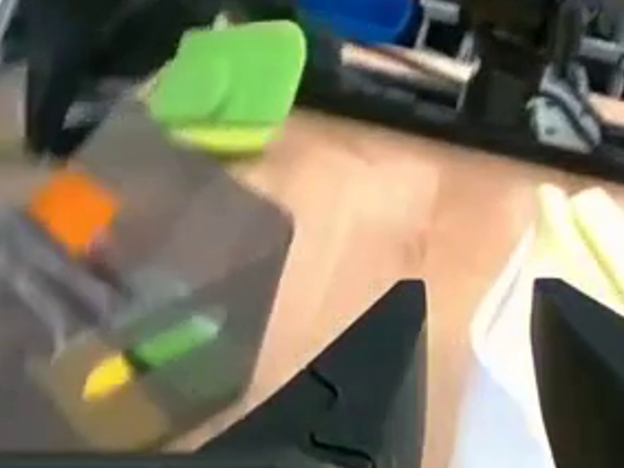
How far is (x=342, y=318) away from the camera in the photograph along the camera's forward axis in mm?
365

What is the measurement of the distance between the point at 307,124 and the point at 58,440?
1.067 ft

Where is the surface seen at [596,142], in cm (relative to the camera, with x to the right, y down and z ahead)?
(22.1, -7.1, 52.5)

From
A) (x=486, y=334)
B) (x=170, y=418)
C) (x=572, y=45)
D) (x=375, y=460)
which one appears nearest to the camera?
(x=375, y=460)

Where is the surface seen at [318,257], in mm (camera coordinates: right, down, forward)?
(5, 12, 406)

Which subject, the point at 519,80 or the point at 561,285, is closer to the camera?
the point at 561,285

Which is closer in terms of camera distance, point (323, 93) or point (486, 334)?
point (486, 334)

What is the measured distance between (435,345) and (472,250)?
3.59 inches

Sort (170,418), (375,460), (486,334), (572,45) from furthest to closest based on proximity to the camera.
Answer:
1. (572,45)
2. (170,418)
3. (486,334)
4. (375,460)

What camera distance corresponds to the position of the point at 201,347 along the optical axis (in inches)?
10.80

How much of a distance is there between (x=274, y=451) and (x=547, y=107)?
51.5 centimetres

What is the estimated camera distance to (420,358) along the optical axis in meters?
0.084

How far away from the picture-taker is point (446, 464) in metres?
0.299

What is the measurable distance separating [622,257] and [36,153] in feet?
0.769

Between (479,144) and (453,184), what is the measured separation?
0.206 ft

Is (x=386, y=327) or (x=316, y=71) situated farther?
(x=316, y=71)

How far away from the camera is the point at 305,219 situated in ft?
1.420

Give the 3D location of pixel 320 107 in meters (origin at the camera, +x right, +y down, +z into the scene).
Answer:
(0.008, -0.099, 0.553)

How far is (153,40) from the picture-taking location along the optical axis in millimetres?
264

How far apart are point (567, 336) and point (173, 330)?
19.2 centimetres

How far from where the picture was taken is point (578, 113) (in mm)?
524

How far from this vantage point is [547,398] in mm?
94

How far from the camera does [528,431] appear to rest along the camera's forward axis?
23.3cm
